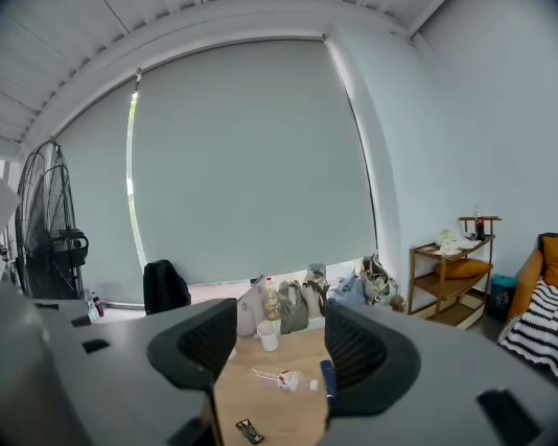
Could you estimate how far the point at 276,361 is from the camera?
493mm

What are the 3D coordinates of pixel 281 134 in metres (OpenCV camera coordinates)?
(0.016, -0.576, 0.944)

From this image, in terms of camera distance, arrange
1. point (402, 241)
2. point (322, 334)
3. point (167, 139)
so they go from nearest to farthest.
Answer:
point (322, 334)
point (402, 241)
point (167, 139)

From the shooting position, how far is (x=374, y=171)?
94.8 cm

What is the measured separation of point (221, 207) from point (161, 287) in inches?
23.88

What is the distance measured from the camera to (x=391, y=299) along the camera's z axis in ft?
2.365

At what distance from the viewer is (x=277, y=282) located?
38.91 inches

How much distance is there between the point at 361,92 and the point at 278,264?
1311mm

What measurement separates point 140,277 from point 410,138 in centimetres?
212.6

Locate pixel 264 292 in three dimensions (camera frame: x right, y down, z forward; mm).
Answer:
(-84, 414, 883)

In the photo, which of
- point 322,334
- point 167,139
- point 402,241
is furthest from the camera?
point 167,139

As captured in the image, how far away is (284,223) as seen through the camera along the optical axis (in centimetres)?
97.4

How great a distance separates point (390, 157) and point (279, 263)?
943 mm

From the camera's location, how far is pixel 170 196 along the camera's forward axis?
3.040 ft

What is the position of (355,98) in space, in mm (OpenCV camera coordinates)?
(558, -910, 909)

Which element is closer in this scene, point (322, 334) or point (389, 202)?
point (322, 334)

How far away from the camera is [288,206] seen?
3.183ft

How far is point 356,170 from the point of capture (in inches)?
38.86

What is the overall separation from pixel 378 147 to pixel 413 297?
3.275 feet

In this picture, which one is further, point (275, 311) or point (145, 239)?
point (145, 239)

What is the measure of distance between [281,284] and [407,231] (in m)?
0.850

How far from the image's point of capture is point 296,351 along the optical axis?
533mm

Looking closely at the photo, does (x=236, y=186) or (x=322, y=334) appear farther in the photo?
(x=236, y=186)
